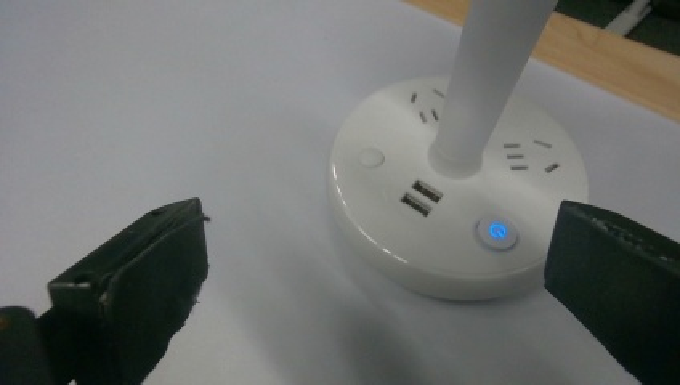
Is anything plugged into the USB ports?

No, they are empty.

what is distance of the lit blue power button at x=499, y=233 to the camera
Give it in inches. Number only.

5.5

Depth check: which is nearer the camera, the surface at x=472, y=238 or the surface at x=79, y=182?

surface at x=472, y=238

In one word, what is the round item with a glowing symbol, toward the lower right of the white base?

Button

If I'm looking through this camera, how far away is the surface at x=183, y=185 in inches? Number only.

7.7

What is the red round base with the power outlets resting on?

The round base is white, not red, and it rests on a pale, flat surface.

